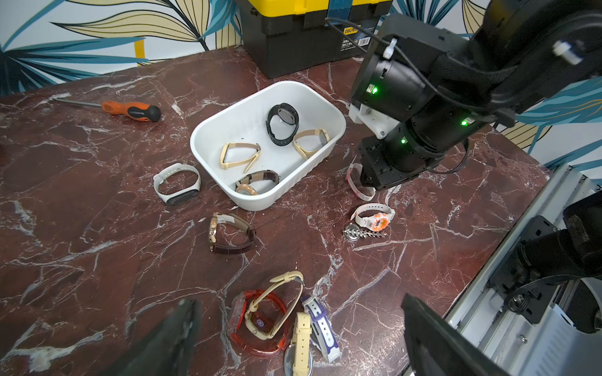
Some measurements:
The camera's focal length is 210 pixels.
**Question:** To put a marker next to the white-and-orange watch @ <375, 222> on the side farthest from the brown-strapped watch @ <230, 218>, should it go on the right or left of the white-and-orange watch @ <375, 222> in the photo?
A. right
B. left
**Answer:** A. right

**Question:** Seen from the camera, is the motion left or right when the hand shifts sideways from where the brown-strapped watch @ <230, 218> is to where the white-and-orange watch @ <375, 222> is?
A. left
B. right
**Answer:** B. right

